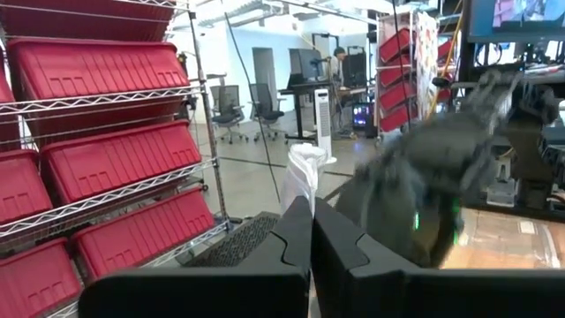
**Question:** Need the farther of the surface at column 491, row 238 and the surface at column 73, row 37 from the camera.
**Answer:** surface at column 73, row 37

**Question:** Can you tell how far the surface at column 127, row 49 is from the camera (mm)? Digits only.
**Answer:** 1110

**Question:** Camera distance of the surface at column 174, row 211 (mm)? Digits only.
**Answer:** 1311

